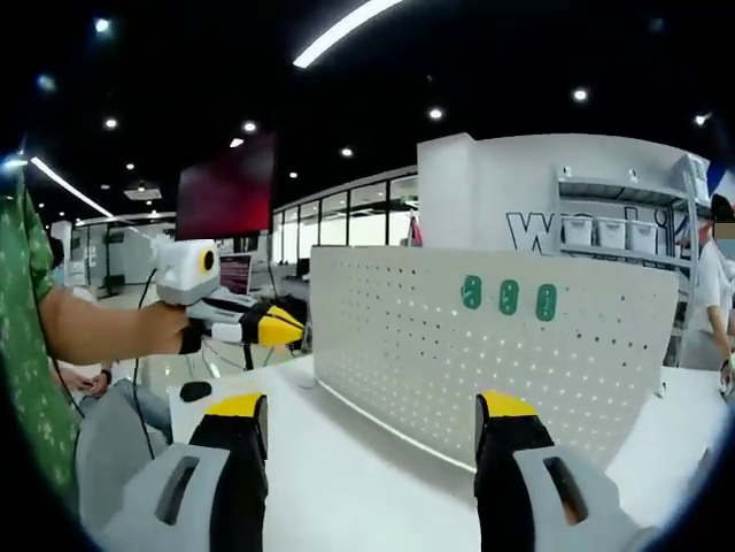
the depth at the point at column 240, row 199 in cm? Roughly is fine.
71
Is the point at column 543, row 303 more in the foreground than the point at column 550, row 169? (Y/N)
Y
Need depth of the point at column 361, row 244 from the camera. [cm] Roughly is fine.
459
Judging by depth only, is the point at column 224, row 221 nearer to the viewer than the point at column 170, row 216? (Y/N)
Y
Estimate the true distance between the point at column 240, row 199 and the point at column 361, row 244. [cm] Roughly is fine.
392
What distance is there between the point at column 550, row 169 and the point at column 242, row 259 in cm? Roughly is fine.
285
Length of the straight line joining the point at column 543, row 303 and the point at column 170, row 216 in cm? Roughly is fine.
785
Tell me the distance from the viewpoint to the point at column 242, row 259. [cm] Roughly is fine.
85
